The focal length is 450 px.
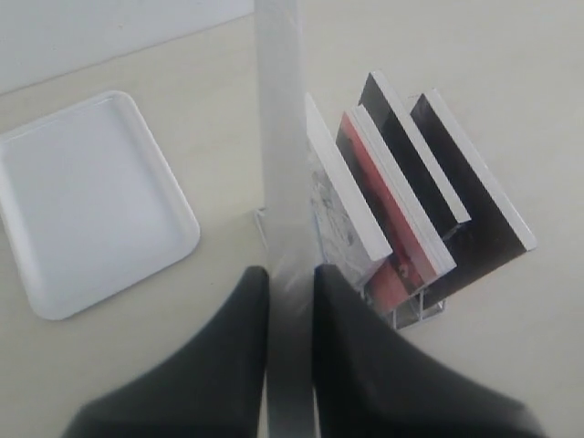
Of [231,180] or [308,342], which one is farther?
[231,180]

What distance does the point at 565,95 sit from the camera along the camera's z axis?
2.057 feet

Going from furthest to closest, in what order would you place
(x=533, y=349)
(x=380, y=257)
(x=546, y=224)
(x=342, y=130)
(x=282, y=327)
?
(x=546, y=224) > (x=533, y=349) > (x=342, y=130) > (x=380, y=257) > (x=282, y=327)

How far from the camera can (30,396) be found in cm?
46.8

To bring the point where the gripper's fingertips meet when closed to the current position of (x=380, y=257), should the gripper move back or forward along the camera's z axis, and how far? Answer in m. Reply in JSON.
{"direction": "forward", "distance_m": 0.192}

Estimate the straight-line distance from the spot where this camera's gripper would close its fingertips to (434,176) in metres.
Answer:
0.25

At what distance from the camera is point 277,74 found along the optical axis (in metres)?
0.11

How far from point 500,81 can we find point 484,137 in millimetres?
100

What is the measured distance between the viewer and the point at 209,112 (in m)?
0.62

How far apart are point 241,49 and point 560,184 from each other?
46.9cm

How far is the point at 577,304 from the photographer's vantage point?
0.51 meters

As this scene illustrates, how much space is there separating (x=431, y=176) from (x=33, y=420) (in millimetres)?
454

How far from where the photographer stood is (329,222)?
376 millimetres

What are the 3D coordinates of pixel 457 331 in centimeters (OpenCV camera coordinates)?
(18.2, 14.5, 49.3)

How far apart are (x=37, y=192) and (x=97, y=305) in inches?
6.67

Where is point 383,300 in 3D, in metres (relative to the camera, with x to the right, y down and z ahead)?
(0.086, 0.094, 0.415)

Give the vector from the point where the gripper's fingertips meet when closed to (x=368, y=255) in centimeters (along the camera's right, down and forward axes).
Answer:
(5.3, 0.7, 19.4)

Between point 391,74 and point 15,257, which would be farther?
point 391,74

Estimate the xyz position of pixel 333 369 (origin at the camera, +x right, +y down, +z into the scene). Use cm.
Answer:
(0.8, 3.2, 8.6)

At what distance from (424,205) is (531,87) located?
39.3 centimetres

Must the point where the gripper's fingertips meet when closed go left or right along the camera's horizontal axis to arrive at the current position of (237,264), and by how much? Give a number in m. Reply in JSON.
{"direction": "left", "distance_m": 0.063}

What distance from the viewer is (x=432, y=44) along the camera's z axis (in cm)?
67.0

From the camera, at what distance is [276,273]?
0.11m

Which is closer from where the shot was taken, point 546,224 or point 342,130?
point 342,130

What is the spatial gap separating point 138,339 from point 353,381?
477 millimetres

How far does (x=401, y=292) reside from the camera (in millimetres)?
374

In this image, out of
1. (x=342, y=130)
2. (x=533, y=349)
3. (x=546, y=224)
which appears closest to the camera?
(x=342, y=130)
